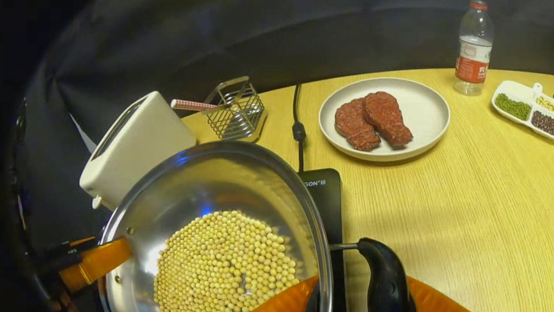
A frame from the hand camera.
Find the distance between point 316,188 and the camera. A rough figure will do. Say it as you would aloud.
Twenty-five centimetres
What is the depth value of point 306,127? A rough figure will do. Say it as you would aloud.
Forty centimetres
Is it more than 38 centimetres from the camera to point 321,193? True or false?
False
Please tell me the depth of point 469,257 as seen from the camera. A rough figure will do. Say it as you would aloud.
Sixteen centimetres
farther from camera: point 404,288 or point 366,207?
Point 366,207
